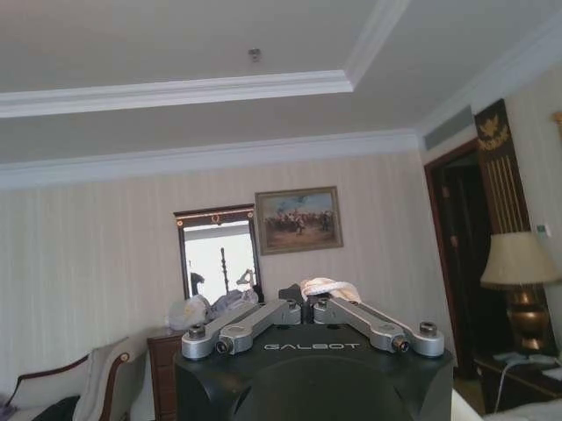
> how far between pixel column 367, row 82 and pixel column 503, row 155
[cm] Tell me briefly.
Pixel column 367, row 82 and pixel column 503, row 155 sit about 111.6 centimeters from each other.
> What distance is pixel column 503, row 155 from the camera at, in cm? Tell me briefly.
In this image, the depth of pixel column 503, row 155 is roughly 247.1 centimeters.
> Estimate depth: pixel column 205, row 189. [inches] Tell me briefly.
The estimated depth of pixel column 205, row 189 from the camera is 132.2 inches.
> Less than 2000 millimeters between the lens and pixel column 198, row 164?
no
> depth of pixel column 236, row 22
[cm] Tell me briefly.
The camera sees pixel column 236, row 22 at a depth of 183.1 centimeters.
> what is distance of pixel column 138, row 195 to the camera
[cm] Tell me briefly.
The camera is separated from pixel column 138, row 195 by 328.4 centimeters.
